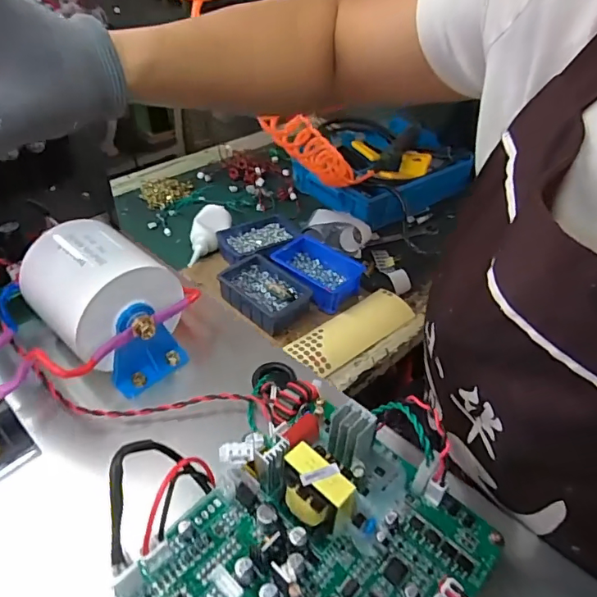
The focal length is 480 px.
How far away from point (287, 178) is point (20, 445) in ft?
3.253

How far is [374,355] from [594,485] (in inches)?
21.15

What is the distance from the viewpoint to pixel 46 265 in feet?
0.953

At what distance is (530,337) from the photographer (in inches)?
8.02

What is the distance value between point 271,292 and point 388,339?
206mm

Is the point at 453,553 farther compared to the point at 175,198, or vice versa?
the point at 175,198

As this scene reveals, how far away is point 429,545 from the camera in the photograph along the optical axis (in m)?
0.222

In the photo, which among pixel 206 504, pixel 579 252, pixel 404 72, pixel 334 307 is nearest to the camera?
pixel 579 252

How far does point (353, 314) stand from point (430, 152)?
527mm

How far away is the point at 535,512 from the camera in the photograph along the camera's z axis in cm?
24.5

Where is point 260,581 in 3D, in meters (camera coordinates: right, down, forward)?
(-0.017, 0.123, 0.209)

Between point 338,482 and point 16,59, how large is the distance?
240mm

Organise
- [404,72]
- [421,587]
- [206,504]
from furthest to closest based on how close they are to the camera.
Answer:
[404,72] → [206,504] → [421,587]

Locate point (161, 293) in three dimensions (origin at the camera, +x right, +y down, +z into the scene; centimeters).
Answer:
(-8.7, -0.3, 30.5)

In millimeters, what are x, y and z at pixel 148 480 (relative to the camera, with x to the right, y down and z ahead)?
(-117, 141, 371)

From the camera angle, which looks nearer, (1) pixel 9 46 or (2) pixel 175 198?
(1) pixel 9 46

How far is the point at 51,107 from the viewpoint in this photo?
23.6 cm

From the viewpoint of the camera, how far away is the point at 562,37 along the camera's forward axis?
0.232 meters

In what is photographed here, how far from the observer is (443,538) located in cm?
22.5

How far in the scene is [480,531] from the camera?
0.752 feet

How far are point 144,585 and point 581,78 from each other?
306 mm

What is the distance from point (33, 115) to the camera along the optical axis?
0.227m
